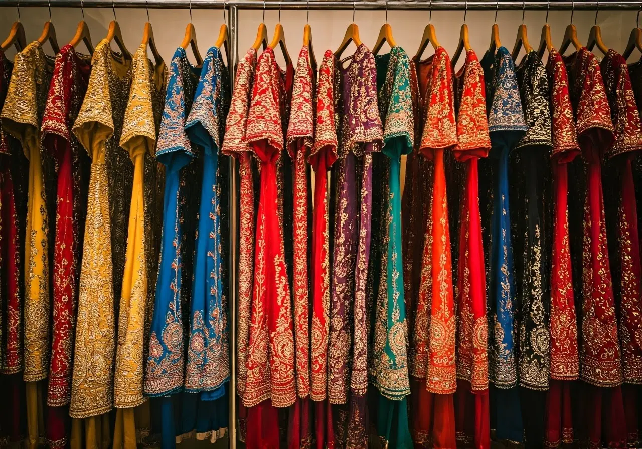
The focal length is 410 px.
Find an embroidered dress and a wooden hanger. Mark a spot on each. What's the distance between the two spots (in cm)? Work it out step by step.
Embroidered dress: pixel (499, 239), depth ≈ 125.2 cm
Wooden hanger: pixel (309, 46), depth ≈ 133.3 cm
Offset across the image ≈ 84.9 cm
Depth offset = 133.3 - 125.2 = 8.1 cm
Straight-line distance = √(offset across the image² + depth offset²) = √(84.9² + 8.1²) = 85.3 cm
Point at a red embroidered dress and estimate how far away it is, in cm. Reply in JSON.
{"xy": [247, 215], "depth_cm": 122.6}
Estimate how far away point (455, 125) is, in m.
1.18
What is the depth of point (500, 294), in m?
1.24
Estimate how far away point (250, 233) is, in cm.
122.7
